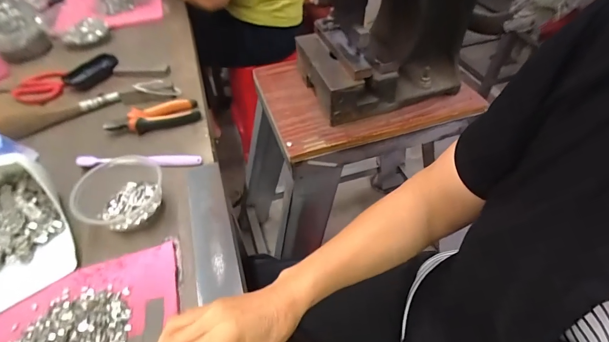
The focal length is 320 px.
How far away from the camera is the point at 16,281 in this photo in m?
0.370

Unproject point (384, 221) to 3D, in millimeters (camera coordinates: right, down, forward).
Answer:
(91, 58, 367)

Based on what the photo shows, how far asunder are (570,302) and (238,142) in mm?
1417

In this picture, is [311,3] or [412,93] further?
[311,3]

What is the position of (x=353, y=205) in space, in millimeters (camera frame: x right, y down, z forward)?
(201, 142, 1319)

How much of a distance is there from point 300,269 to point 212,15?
0.970 m

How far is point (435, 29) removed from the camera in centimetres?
57.5

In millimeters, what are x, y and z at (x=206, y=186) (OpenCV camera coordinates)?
(-137, 21, 449)

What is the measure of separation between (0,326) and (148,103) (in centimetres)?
39.5

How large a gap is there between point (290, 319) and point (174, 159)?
0.990 feet

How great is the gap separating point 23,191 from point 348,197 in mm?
1004

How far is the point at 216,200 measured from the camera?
0.437 metres

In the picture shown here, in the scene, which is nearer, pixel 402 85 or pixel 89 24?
pixel 402 85

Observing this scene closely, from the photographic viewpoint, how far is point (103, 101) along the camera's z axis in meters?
0.589

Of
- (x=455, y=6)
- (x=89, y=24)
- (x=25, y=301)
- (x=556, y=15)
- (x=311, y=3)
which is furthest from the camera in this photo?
(x=311, y=3)

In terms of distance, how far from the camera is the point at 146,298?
34.6cm

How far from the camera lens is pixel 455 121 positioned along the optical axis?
0.618 meters

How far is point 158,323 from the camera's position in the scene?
329 millimetres

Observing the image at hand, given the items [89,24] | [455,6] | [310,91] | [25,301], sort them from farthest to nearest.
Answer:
[89,24], [310,91], [455,6], [25,301]

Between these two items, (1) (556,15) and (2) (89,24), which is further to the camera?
(2) (89,24)

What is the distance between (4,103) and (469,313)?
0.818 m

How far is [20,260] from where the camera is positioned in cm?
38.2

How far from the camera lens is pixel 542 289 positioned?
201 millimetres
